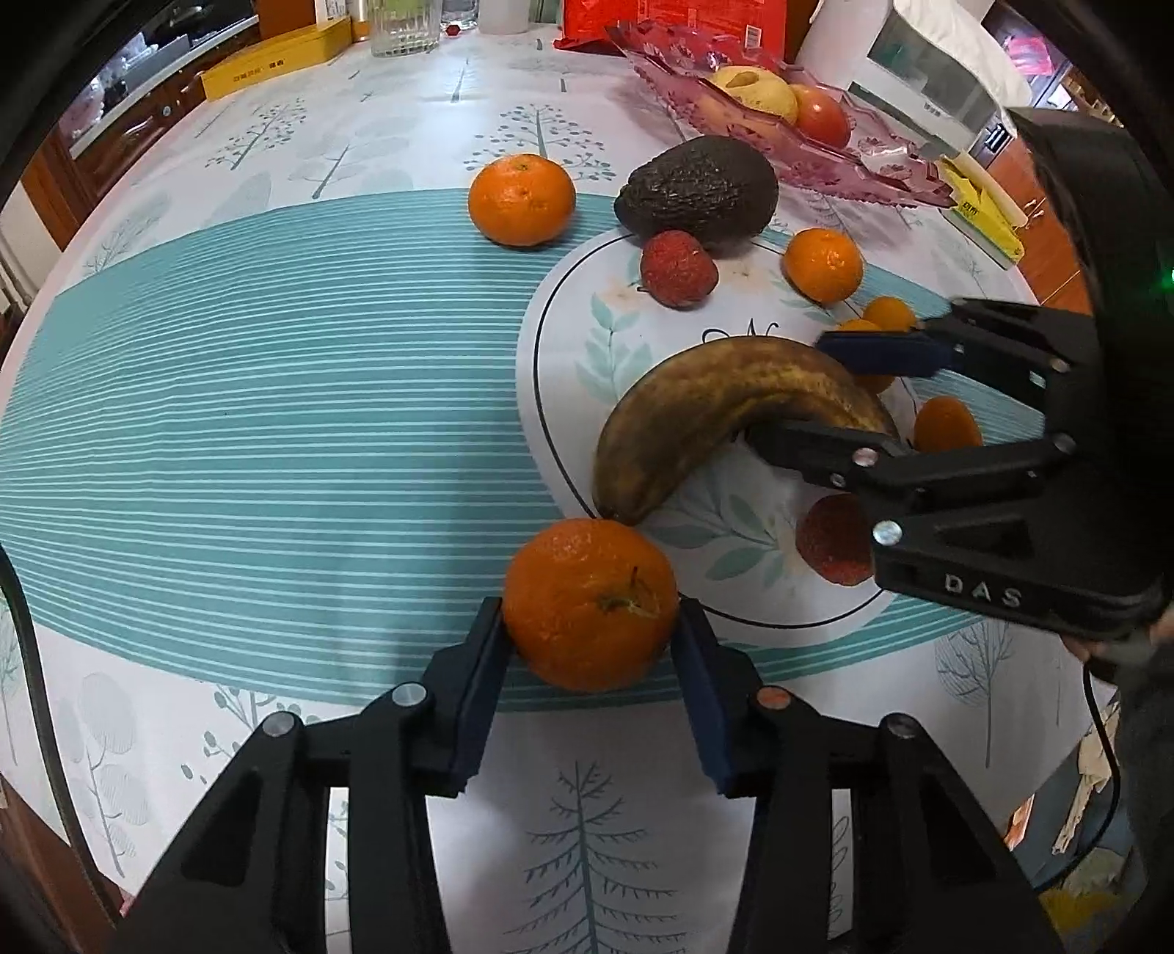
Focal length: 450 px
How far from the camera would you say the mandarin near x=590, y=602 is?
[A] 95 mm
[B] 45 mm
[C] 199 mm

[A] 95 mm

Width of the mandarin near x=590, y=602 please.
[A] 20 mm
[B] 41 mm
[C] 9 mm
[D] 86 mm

[B] 41 mm

